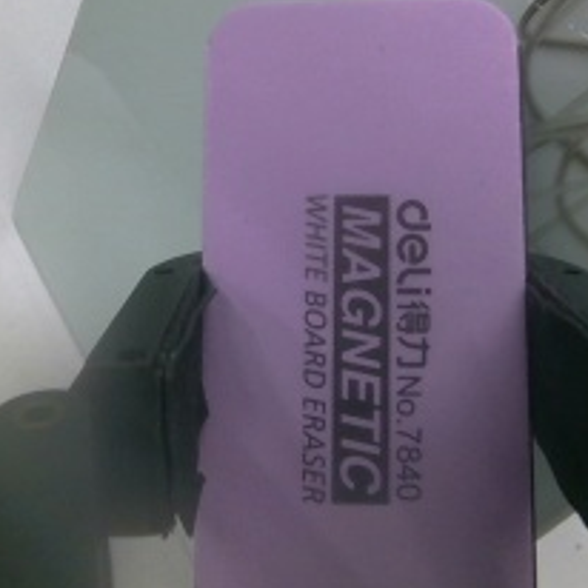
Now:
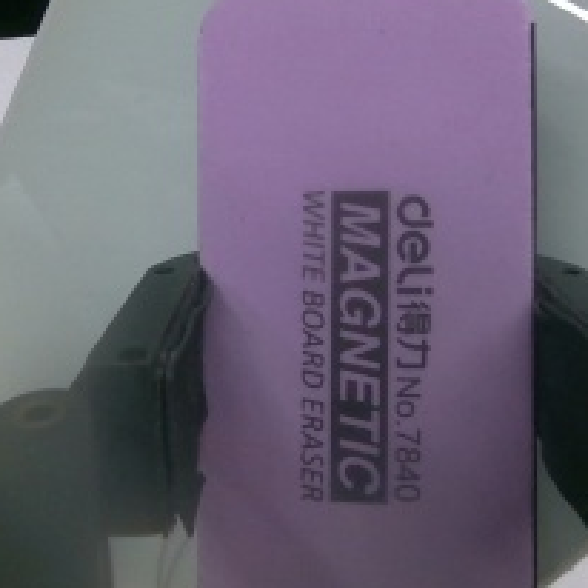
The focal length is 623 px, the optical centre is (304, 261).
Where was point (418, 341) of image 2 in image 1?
moved
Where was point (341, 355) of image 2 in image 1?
moved
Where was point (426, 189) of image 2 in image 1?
moved
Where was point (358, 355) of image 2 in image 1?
moved
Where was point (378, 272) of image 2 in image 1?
moved
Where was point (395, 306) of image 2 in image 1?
moved
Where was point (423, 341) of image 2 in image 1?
moved
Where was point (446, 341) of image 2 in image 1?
moved
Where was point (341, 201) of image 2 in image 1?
moved
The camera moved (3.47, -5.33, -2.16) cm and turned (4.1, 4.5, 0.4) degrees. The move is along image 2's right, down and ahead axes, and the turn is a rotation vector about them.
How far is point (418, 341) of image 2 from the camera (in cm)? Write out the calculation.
In image 1: it moved, so can't triangulate
Estimated depth ≈ 8.3 cm
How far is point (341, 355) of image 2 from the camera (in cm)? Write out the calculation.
In image 1: it moved, so can't triangulate
Estimated depth ≈ 8.5 cm
